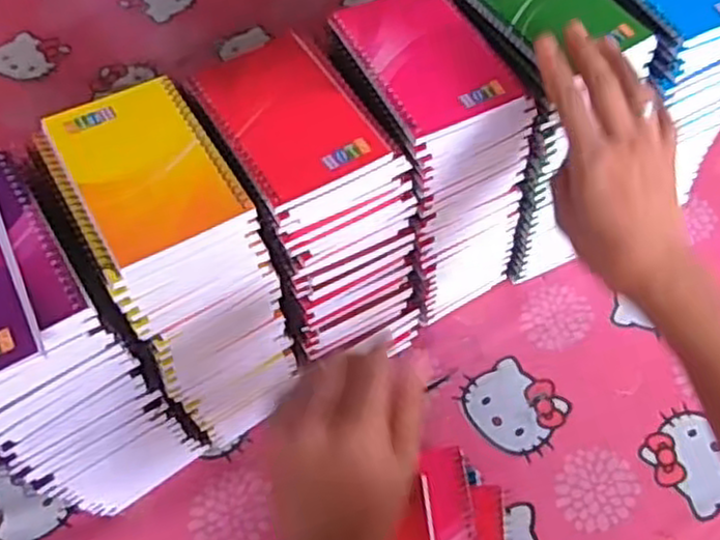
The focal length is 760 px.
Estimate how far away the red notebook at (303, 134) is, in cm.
48.0
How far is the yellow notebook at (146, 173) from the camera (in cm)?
44.8
